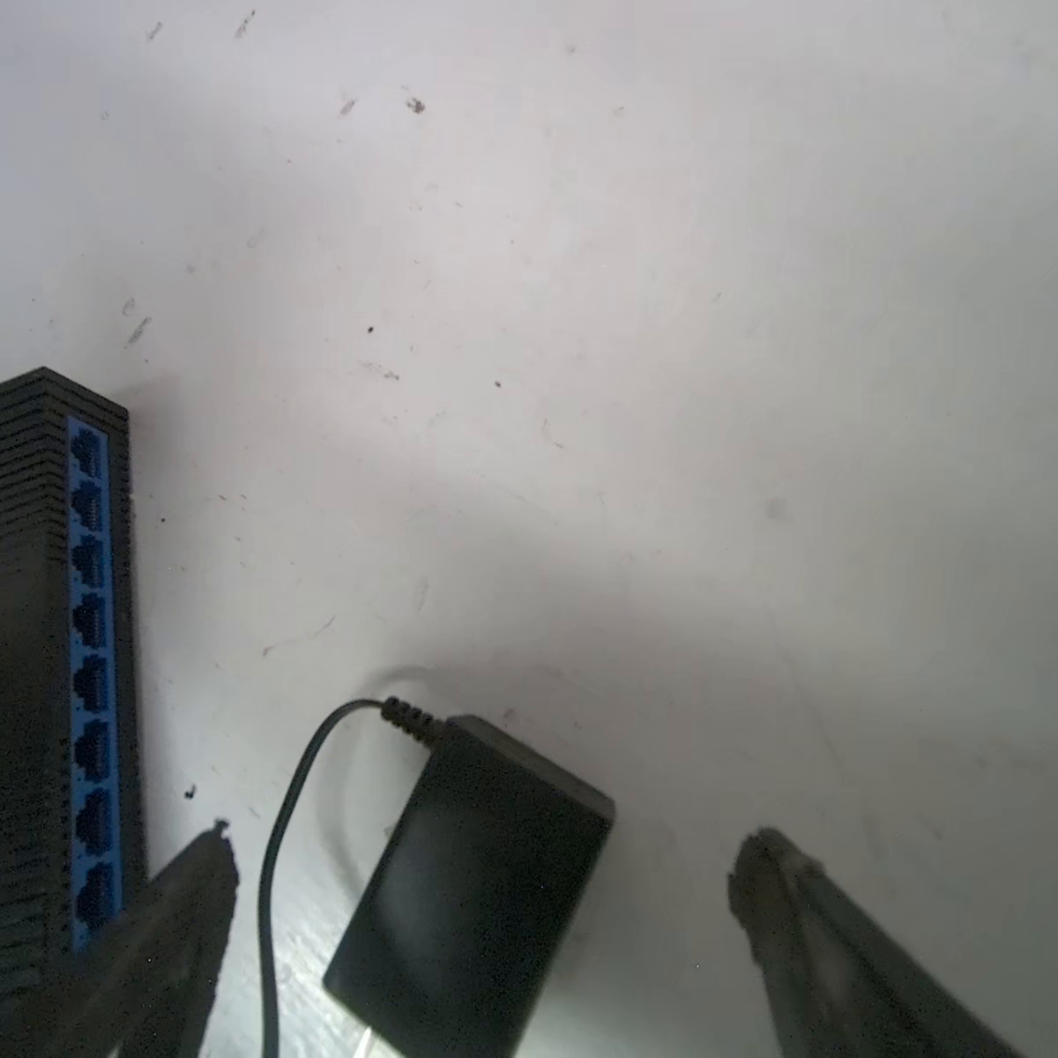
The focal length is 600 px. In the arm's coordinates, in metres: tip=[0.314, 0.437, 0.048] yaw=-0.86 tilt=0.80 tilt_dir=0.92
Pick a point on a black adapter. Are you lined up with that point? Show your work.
Black adapter: at (455, 931)
Going straight down, the gripper lands at: (494, 848)
Gap right in the image ≈ -0.007 m
Gap up in the image ≈ -0.013 m
Image right, in the arm's axes = (cos(yaw), sin(yaw)) = (cos(-0.86), sin(-0.86)) = (0.652, -0.758)
Image up, in the arm's axes = (-sin(yaw), cos(yaw)) = (0.758, 0.652)
Move = gap right × image right + gap up × image up = -0.007 × (0.652, -0.758) + (-0.013) × (0.758, 0.652) = (-0.014, -0.003) m
Target = tip + move = (0.314, 0.437) + (-0.014, -0.003) = (0.300, 0.434) m
Distance to move = √((-0.014)² + (-0.003)²) = 0.014 m
Lined up (within 0.02 m)? 0.014 < 0.02, so yes
